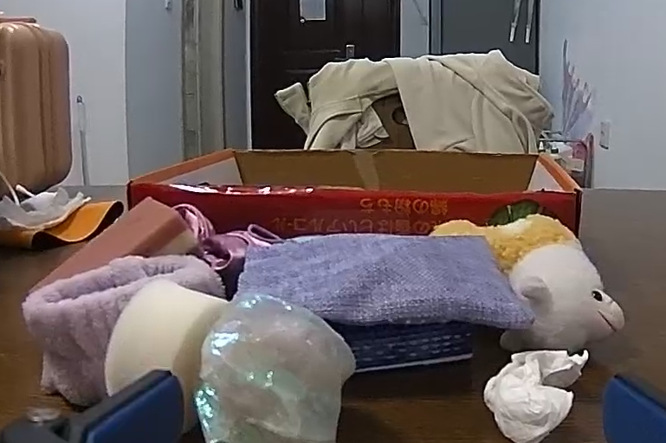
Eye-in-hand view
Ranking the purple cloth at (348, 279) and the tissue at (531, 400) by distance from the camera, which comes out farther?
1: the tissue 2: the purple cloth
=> 2: the purple cloth
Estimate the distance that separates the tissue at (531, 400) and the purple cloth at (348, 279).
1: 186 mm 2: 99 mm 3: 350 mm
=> 2: 99 mm
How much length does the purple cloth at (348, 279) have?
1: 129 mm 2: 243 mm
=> 1: 129 mm
